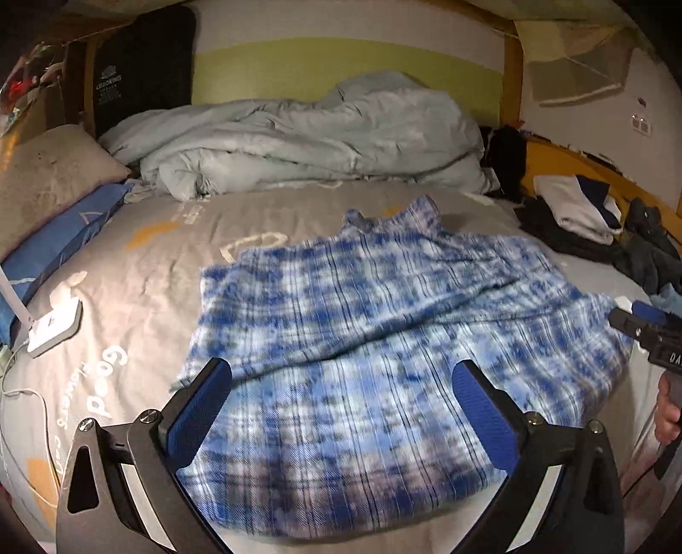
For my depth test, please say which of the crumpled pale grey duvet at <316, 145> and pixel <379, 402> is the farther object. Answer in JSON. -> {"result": "crumpled pale grey duvet at <316, 145>"}
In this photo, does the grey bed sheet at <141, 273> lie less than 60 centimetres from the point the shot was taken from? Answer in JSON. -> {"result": true}
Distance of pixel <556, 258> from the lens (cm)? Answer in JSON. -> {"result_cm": 40.8}
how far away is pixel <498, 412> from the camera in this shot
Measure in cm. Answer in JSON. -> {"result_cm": 6.7}
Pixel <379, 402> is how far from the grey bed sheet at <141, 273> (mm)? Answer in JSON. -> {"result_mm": 416}
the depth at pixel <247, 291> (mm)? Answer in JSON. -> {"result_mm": 292}
